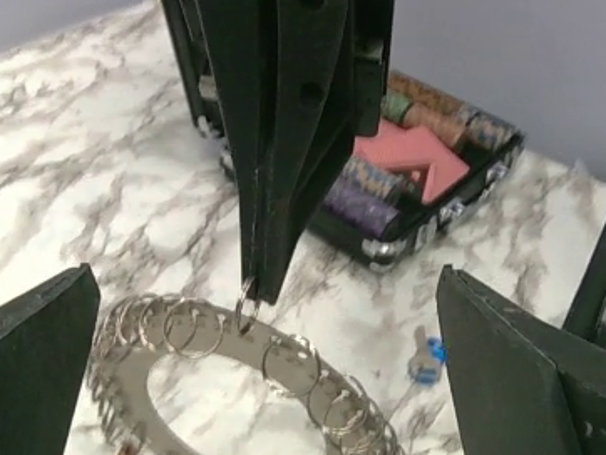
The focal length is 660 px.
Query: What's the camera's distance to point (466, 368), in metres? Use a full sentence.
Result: From where the picture was taken, point (466, 368) is about 0.130m away.
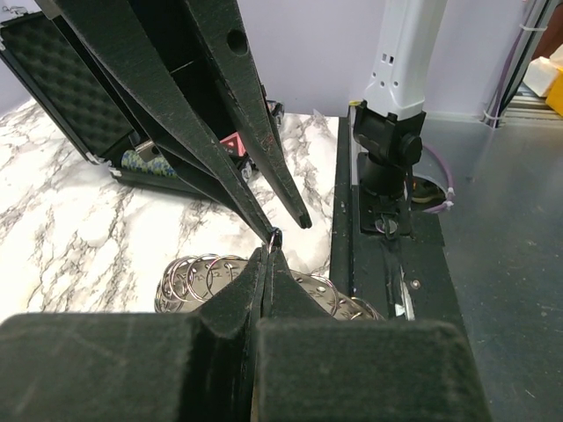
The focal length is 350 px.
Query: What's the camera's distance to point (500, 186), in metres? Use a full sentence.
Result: From where the picture was taken, point (500, 186) is about 0.562m away.
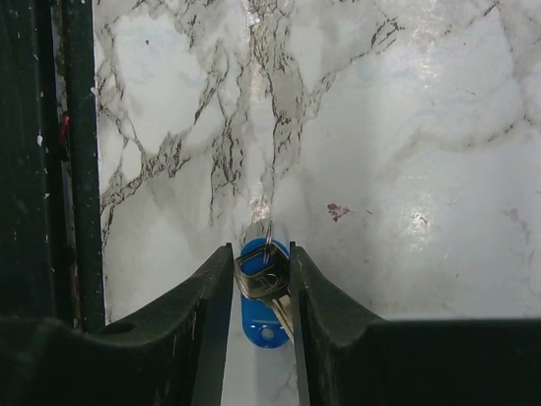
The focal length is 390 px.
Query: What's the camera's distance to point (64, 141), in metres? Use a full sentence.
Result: From where the picture was taken, point (64, 141) is about 0.184m away.
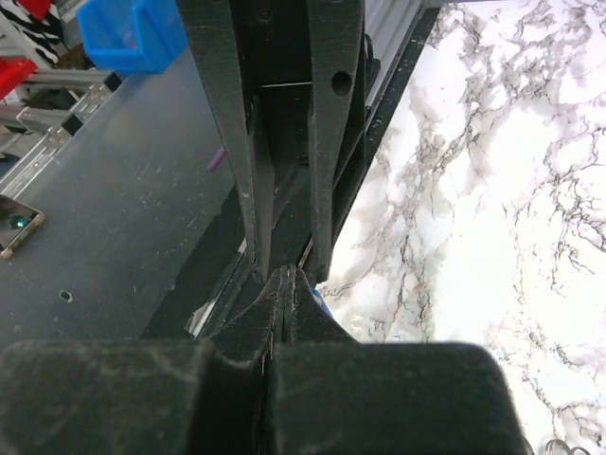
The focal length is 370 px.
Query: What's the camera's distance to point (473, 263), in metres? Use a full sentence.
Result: From where the picture was taken, point (473, 263) is about 0.326m away.
